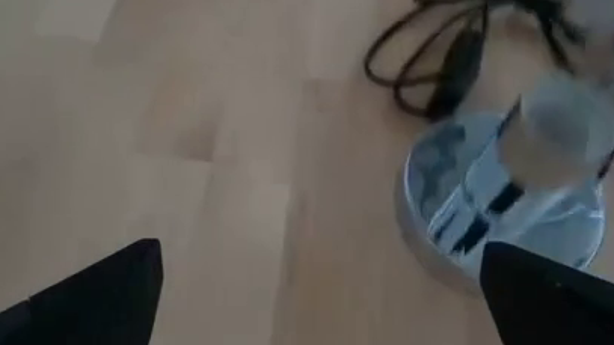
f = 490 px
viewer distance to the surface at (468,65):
28.4 centimeters
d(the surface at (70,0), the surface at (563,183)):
29.5 centimeters
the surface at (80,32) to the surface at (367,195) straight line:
19.8 centimeters
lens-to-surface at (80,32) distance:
29.0 centimeters
